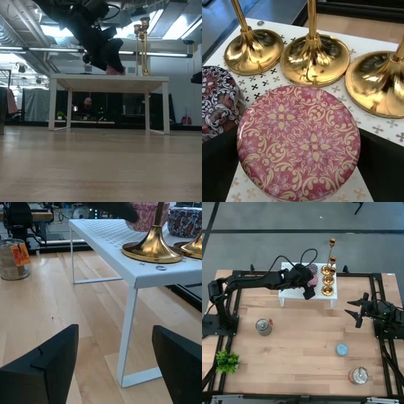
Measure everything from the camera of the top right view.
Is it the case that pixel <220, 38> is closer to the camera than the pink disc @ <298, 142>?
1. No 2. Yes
1
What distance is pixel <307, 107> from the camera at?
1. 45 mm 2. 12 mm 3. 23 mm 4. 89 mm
4
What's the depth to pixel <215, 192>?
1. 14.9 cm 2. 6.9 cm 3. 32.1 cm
2
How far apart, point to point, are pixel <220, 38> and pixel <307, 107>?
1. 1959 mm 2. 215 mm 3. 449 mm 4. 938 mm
1
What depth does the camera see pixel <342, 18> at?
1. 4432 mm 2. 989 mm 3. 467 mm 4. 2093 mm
3
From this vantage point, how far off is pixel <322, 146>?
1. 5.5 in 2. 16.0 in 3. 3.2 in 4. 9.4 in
3
